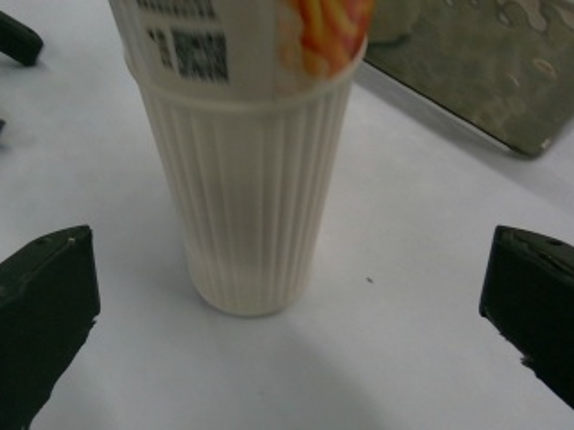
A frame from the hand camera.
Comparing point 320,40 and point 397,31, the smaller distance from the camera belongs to point 320,40.
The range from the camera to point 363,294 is 17.5cm.
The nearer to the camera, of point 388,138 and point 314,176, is point 314,176.
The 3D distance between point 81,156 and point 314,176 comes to 16.1cm.
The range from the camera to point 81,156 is 21.3cm.
